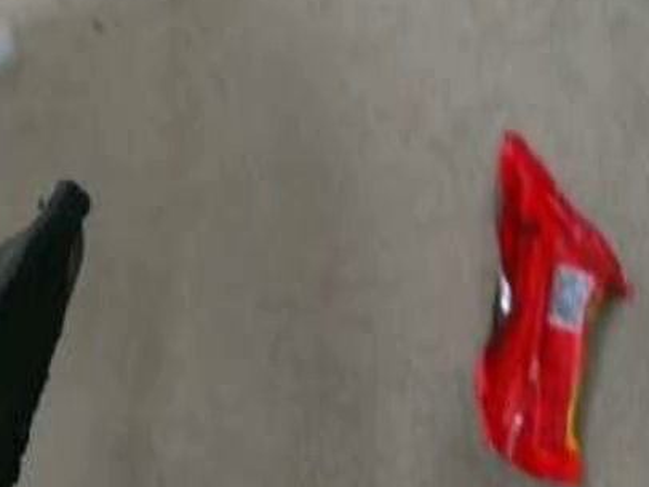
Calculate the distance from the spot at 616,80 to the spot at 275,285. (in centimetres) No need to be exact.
approximately 13 centimetres

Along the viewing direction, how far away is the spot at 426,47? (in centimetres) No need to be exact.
approximately 28 centimetres

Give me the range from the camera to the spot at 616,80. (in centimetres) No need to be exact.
approximately 26 centimetres

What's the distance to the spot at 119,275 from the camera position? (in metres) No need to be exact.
approximately 0.28 metres

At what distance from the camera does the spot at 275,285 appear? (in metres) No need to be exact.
approximately 0.26 metres

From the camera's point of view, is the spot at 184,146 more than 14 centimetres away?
yes

